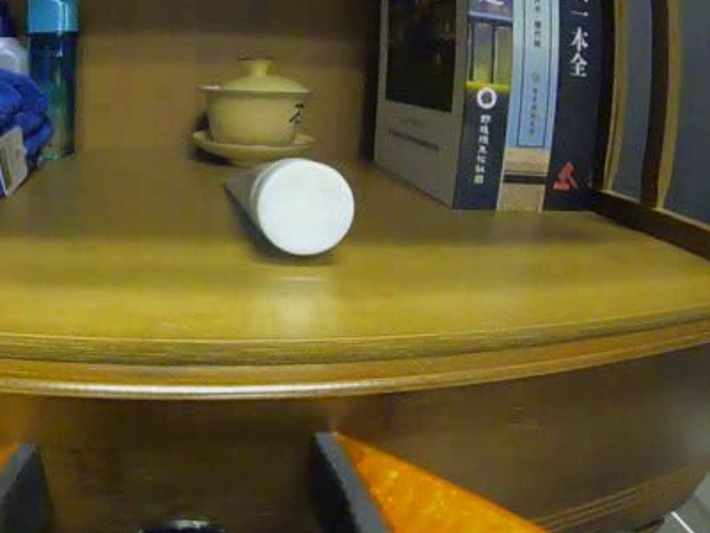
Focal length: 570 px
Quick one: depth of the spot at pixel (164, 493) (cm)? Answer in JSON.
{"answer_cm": 14.6}
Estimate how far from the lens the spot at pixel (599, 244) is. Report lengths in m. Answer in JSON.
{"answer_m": 0.285}
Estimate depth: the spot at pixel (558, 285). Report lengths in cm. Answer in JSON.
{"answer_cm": 21.9}
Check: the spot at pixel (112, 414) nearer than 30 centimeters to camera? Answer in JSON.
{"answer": true}
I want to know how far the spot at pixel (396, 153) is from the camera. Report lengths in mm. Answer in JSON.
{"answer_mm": 410}
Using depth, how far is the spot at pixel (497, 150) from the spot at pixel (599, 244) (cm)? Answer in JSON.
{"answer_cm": 8.9}
